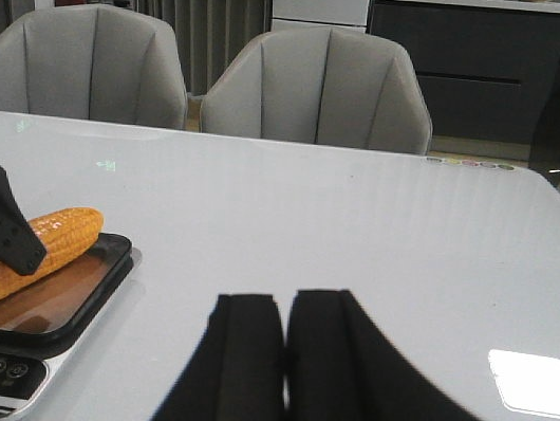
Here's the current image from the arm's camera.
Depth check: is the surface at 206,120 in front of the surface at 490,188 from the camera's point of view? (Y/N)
N.
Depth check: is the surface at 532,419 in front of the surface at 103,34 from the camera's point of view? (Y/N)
Y.
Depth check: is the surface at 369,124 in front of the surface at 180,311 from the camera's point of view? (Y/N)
N.
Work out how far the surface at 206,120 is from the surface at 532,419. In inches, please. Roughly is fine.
~34 inches.
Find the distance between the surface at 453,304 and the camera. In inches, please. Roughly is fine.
~19 inches.
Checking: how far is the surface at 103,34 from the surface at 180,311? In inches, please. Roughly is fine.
~37 inches.
